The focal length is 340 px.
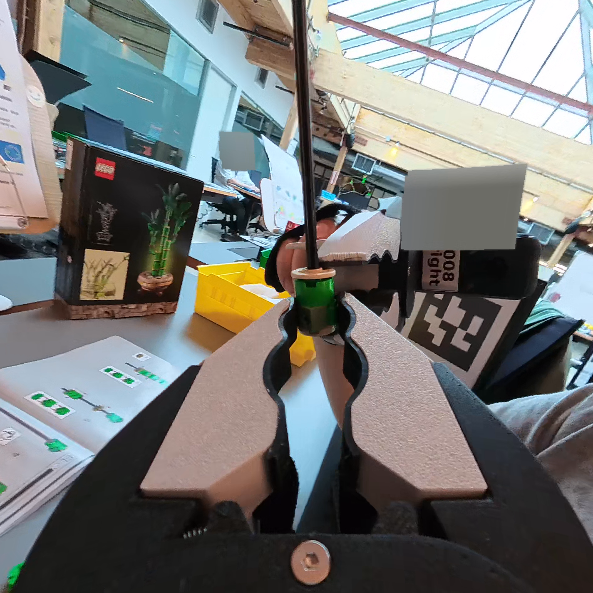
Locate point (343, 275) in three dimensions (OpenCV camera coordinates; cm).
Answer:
(3.5, -1.3, 23.6)

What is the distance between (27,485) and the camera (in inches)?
11.36

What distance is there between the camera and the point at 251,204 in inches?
189.30

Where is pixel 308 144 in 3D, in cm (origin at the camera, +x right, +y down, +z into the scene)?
(0.5, -5.0, 11.8)

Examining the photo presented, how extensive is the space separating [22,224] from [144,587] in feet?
1.89

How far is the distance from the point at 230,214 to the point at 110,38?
2377mm

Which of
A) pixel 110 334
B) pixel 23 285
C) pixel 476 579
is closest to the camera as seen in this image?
pixel 476 579

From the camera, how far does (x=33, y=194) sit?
1.688 ft

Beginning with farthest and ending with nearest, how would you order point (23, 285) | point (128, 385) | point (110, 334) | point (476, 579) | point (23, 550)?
point (23, 285) → point (110, 334) → point (128, 385) → point (23, 550) → point (476, 579)

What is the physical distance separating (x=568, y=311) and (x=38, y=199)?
4.02 metres

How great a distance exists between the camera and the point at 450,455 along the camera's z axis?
64 millimetres

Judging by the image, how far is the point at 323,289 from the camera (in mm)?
129

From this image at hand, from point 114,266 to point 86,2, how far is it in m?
5.18

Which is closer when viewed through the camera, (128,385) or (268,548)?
(268,548)

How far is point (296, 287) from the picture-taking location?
0.432 feet

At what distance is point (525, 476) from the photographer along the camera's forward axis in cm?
5.9

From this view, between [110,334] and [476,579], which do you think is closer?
[476,579]

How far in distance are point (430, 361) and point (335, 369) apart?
0.26 m

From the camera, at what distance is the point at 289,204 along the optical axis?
1677mm

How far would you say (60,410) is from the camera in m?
0.38

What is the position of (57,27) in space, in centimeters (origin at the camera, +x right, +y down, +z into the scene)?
(-164.8, -186.2, 270.6)

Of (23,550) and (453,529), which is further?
(23,550)

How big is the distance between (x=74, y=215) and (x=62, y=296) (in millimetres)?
135
